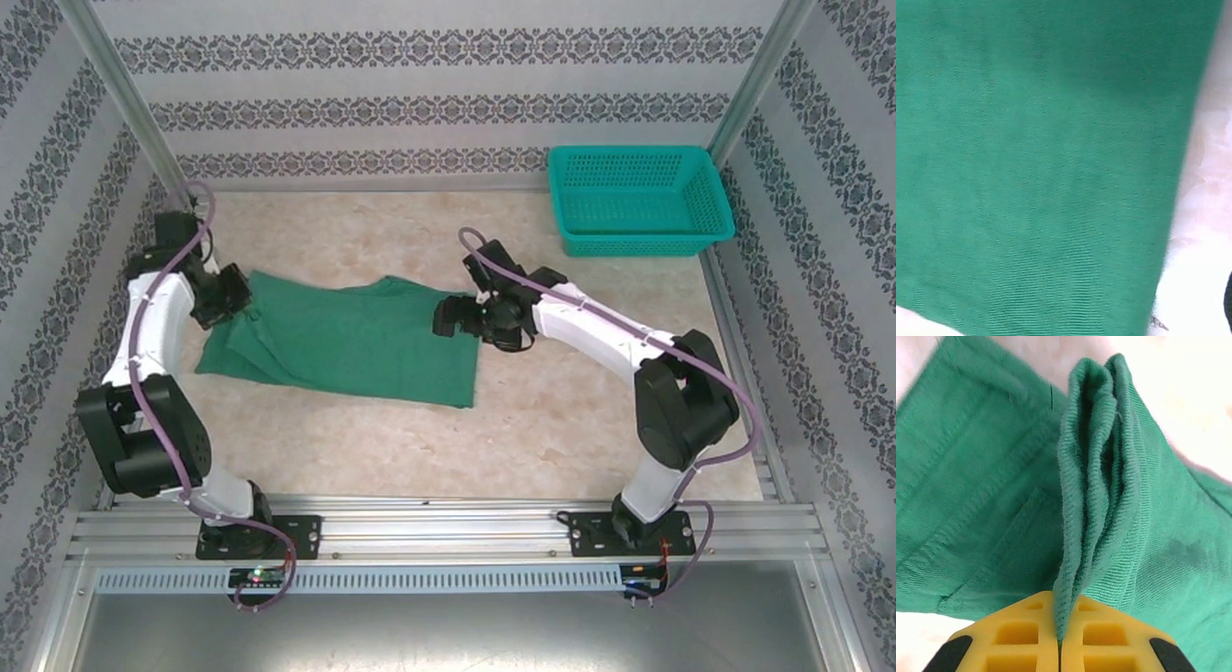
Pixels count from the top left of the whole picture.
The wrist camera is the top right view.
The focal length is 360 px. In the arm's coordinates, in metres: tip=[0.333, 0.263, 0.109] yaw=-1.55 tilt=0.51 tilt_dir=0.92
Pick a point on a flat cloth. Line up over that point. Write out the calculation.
Flat cloth: at (989, 113)
Spot straight below the gripper: (1131, 197)
Error right in the image ~ -0.080 m
Error up in the image ~ 0.043 m
Image right, in the arm's axes = (cos(yaw), sin(yaw)) = (cos(-1.55), sin(-1.55)) = (0.021, -1.000)
Image up, in the arm's axes = (-sin(yaw), cos(yaw)) = (1.000, 0.021)
Move = error right * image right + error up * image up = -0.080 * (0.021, -1.000) + 0.043 * (1.000, 0.021) = (0.041, 0.081) m
New position = tip + move = (0.333, 0.263) + (0.041, 0.081) = (0.374, 0.344) m
Distance to move = sqrt(0.041**2 + 0.081**2) = 0.091 m
Lined up already (within 0.02 m)? 0.091 >= 0.02, so no
